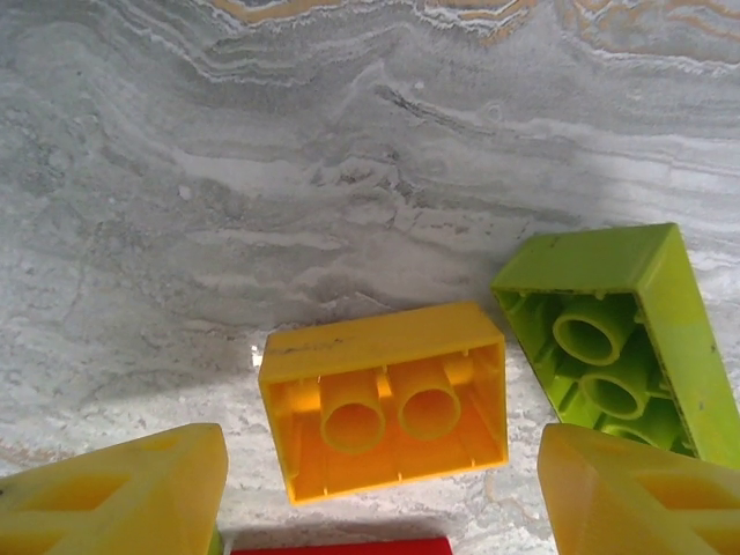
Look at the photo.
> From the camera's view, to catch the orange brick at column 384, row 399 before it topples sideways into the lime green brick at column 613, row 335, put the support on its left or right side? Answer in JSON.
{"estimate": "right"}
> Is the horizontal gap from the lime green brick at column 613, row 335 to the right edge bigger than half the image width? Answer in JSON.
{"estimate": "no"}
